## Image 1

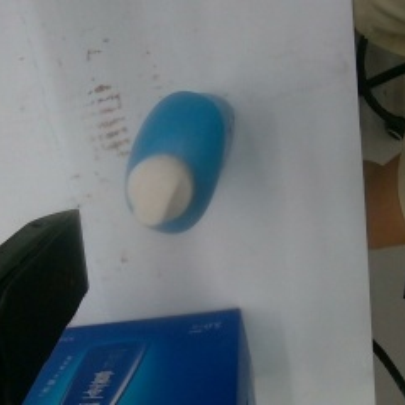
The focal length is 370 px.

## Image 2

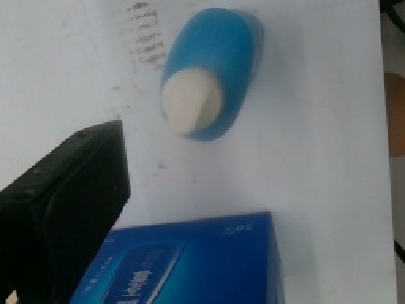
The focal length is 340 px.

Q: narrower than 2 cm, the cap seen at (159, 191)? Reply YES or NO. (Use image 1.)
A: NO
